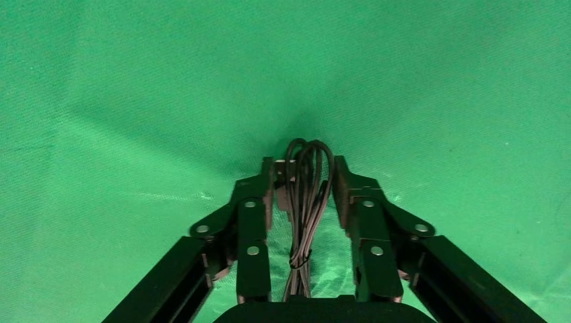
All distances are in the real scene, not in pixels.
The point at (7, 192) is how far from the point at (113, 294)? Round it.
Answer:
Approximately 3 in.
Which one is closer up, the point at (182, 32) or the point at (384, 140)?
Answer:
The point at (182, 32) is closest.
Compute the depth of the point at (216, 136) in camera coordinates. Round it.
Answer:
6 in.
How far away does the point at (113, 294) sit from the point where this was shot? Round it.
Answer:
Somewhere near 7 in.
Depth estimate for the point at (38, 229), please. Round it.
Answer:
Roughly 6 in.
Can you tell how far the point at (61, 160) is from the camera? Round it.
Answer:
That's 6 in.
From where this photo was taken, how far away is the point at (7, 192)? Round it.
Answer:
6 in, roughly.
